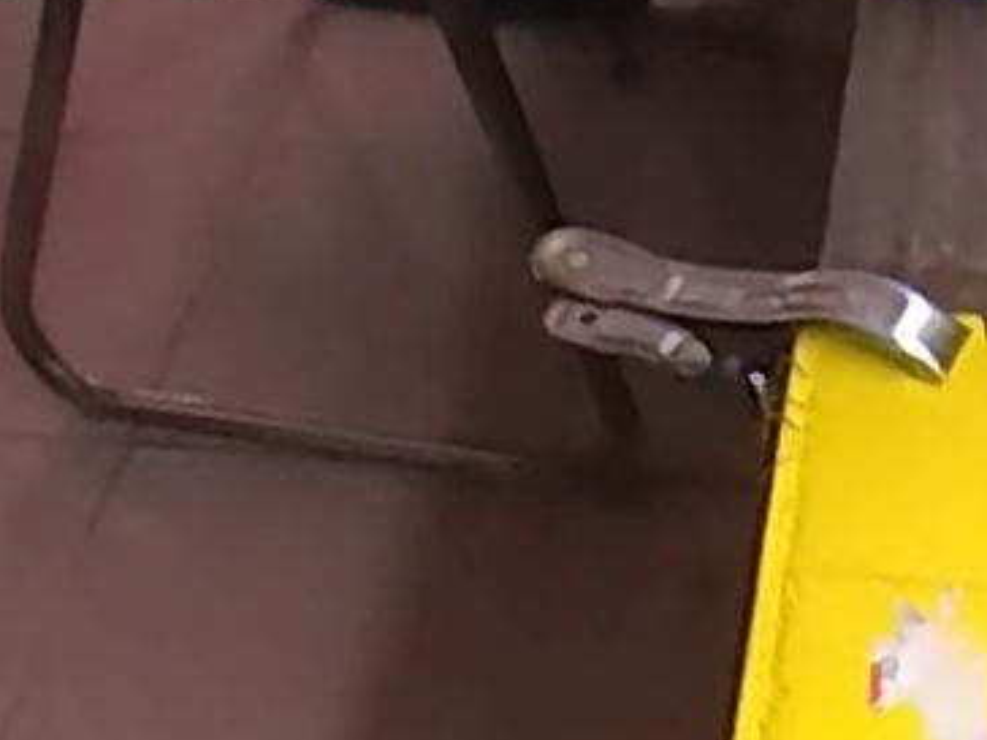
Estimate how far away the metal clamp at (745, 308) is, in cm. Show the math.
Edges: (532, 249), (957, 338)
True span ≈ 11.2 cm
Span in the image = √((957 − 532)² + (338 − 249)²) = 434 px
Focal length ≈ 1900 px
Distance from the camera = focal length × true span / span in the image = 1900 × 11.2 / 434 = 49.0 cm
